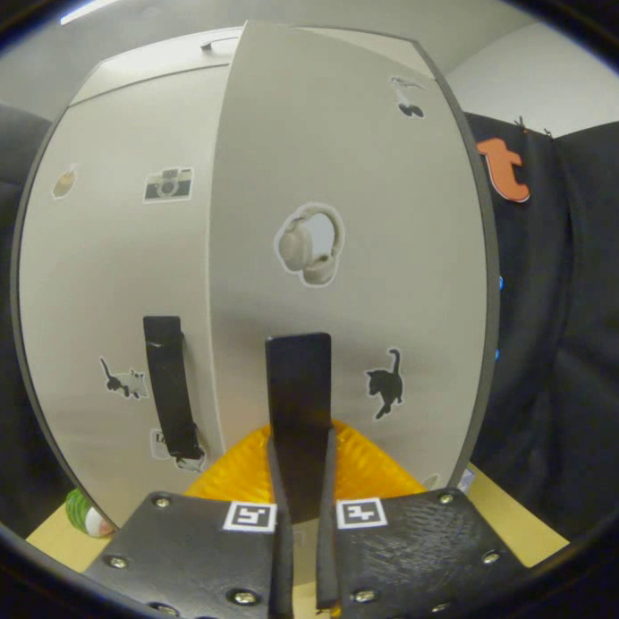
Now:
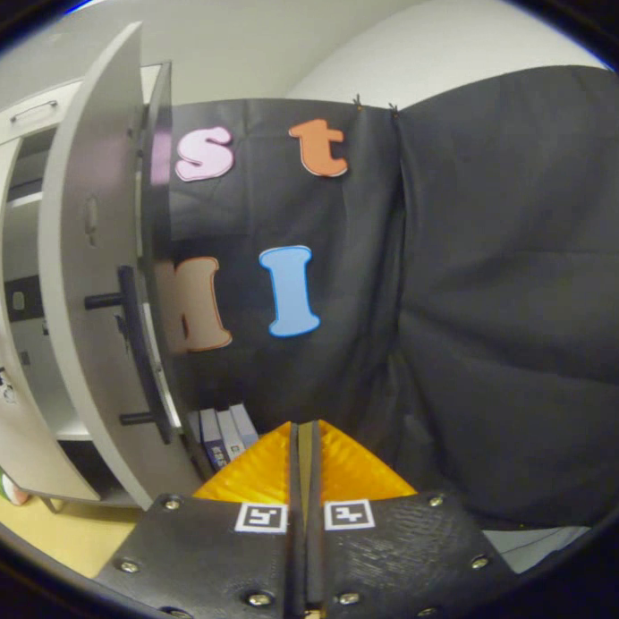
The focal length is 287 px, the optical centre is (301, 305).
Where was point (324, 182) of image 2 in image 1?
[511, 206]
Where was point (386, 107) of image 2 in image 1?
[544, 133]
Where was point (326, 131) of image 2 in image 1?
[507, 153]
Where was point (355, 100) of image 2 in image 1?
[518, 122]
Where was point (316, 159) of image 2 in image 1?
[503, 181]
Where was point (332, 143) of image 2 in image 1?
[513, 166]
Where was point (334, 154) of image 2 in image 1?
[517, 178]
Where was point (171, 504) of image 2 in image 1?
on the gripper
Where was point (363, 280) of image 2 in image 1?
[541, 314]
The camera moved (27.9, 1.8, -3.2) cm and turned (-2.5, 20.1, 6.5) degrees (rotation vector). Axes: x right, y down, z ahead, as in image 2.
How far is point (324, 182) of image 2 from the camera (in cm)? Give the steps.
Match in image 1: (511, 206)
Lens distortion: too large to triangulate
Depth: about 89.0 cm
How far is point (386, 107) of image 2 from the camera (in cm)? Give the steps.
Match in image 1: (544, 133)
Lens distortion: too large to triangulate
Depth: about 92.4 cm
